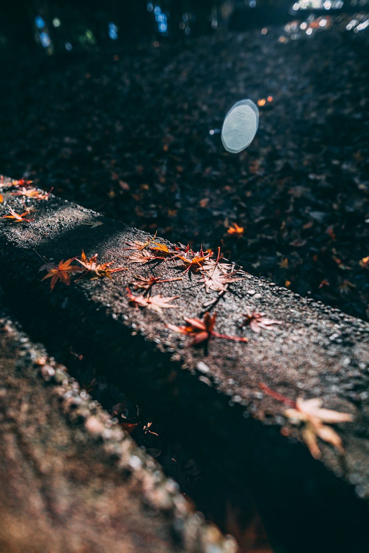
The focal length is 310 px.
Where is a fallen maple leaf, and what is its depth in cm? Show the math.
Pixel: (313, 420)
Edges: (261, 383), (343, 449)
Span in the image = sqrt((343 - 261)**2 + (449 - 383)**2) = 105 px
Real span ~ 6.8 cm
Distance from the camera = focal length * real span / span in the image = 310 * 6.8 / 105 = 20.1 cm
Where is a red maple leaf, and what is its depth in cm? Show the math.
Pixel: (202, 329)
Edges: (167, 324), (247, 338)
Span in the image = sqrt((247 - 167)**2 + (338 - 324)**2) = 81 px
Real span ~ 6.7 cm
Distance from the camera = focal length * real span / span in the image = 310 * 6.7 / 81 = 25.6 cm
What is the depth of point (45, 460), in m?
0.190
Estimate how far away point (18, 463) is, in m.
0.187
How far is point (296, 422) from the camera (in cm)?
20.4
